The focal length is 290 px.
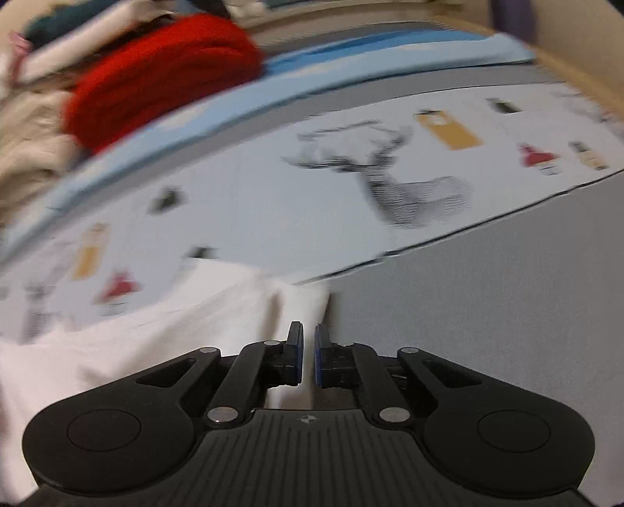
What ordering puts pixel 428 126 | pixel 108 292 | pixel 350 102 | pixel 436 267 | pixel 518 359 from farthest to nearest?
1. pixel 350 102
2. pixel 428 126
3. pixel 108 292
4. pixel 436 267
5. pixel 518 359

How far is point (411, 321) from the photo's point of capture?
0.23m

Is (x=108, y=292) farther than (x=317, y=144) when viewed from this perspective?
No

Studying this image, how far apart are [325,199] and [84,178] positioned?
2.199 ft

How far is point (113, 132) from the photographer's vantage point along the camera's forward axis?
0.63m

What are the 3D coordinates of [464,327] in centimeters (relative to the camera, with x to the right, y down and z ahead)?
(12.6, 5.3, 20.9)

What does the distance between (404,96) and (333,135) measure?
187mm

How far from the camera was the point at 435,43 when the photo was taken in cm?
55.8

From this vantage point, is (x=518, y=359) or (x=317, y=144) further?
(x=317, y=144)

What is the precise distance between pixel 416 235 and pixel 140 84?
733mm

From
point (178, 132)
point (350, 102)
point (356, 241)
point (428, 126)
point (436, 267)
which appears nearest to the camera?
point (436, 267)

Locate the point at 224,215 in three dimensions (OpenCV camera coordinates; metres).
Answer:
(-0.108, -0.061, 0.361)

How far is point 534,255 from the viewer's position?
0.23m

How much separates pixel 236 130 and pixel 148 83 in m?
0.34

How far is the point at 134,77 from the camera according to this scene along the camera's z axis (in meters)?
0.52

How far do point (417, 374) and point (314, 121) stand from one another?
1.538 ft

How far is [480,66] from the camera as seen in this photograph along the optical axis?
51.3 centimetres

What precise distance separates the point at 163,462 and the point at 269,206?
12.94 inches

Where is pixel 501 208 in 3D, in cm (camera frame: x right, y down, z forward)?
(21.2, -5.9, 26.8)

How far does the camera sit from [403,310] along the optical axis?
0.763 feet

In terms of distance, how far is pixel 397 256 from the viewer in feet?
0.87

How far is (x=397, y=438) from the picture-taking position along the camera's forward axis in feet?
0.16

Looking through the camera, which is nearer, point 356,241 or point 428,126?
point 356,241
